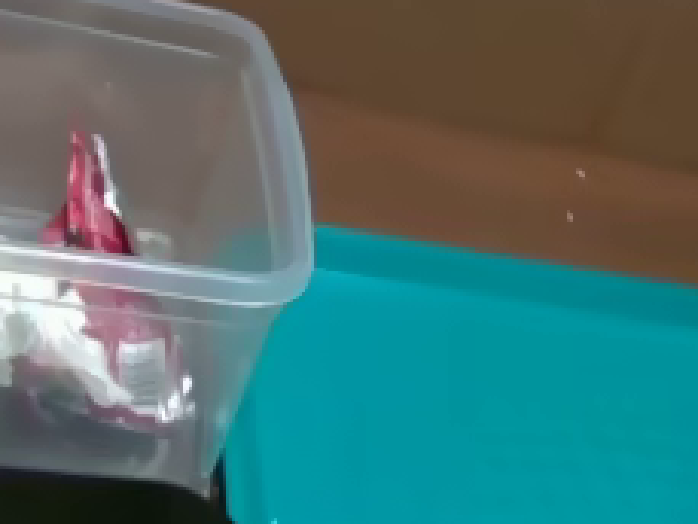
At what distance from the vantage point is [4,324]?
242 mm

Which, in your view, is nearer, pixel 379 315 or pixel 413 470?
pixel 413 470

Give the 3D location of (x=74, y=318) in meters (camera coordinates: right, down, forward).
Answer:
(-0.068, 0.014, 0.240)

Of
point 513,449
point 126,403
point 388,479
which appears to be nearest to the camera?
point 126,403

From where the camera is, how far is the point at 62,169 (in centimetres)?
40.0

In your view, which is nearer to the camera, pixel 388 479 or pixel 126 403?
pixel 126 403

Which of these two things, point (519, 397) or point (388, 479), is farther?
point (519, 397)

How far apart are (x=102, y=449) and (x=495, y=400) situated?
0.190 m

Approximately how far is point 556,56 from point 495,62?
38mm

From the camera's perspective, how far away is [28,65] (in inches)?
14.82

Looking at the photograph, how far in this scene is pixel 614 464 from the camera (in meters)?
0.392

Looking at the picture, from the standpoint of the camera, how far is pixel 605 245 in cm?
56.8

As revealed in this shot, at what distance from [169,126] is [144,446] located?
0.166 m

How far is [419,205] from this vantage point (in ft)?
1.781

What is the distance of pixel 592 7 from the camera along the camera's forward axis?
62.4 centimetres

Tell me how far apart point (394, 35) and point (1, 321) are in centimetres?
41.7

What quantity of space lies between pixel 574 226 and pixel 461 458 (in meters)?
0.242

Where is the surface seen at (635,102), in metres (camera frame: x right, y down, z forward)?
(0.183, -0.101, 0.663)

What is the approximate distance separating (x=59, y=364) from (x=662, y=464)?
25.8 cm

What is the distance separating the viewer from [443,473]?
0.359 meters

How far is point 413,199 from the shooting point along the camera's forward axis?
0.544 m

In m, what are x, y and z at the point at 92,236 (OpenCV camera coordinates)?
(-0.093, -0.009, 0.356)

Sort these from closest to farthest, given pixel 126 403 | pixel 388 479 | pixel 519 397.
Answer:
pixel 126 403
pixel 388 479
pixel 519 397
